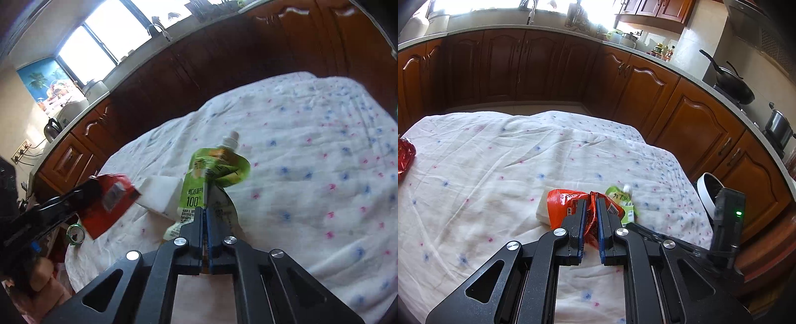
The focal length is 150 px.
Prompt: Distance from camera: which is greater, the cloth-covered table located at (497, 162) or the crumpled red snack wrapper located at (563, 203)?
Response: cloth-covered table

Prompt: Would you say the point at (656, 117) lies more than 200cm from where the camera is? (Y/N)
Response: N

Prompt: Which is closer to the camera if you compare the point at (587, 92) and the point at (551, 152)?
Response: point at (551, 152)

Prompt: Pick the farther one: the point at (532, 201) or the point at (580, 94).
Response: point at (580, 94)

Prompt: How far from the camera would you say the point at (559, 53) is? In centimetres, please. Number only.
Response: 106.6

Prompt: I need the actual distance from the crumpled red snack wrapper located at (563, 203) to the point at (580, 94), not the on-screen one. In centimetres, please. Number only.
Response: 156.6

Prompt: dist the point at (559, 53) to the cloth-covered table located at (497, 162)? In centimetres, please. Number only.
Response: 126.2

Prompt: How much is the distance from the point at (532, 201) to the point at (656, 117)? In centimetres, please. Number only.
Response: 87.0

